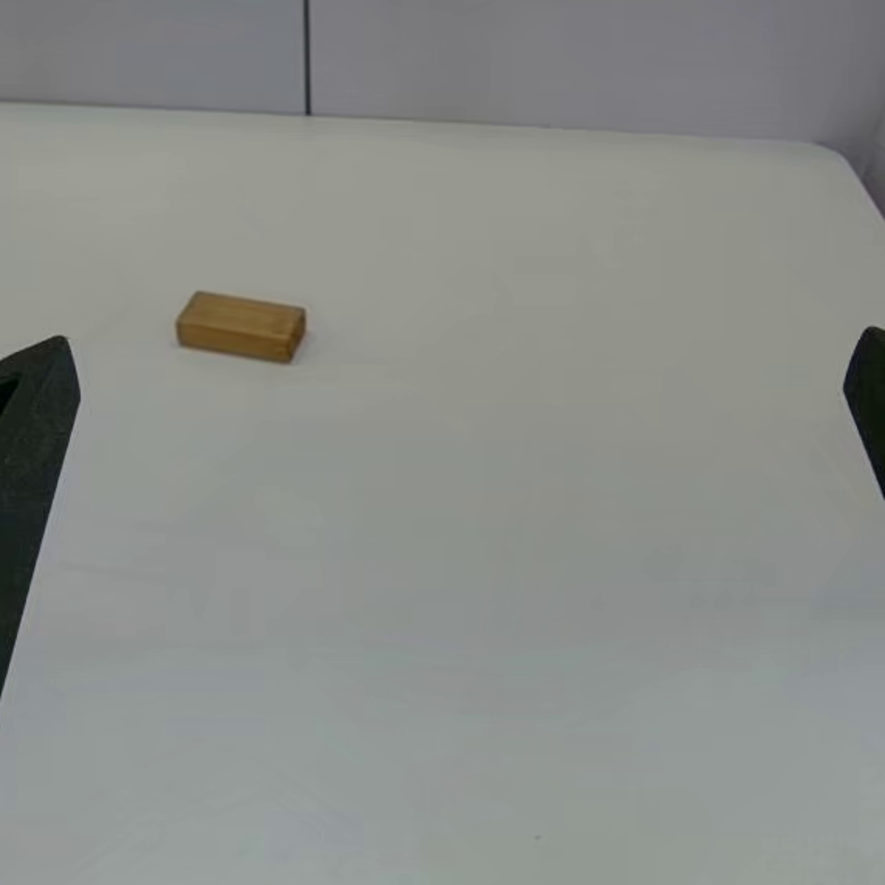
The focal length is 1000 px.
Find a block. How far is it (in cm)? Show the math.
Location: (236, 326)
Opposite edges: (179, 316), (303, 337)
Apparent size = sqrt((303 - 179)^2 + (337 - 316)^2) = 126 px
Actual size ≈ 6.2 cm
Distance = focal length * actual size / apparent size = 1000 * 6.2 / 126 = 49.2 cm
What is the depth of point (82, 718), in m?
0.34
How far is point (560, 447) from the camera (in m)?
0.44
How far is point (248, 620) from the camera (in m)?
0.37
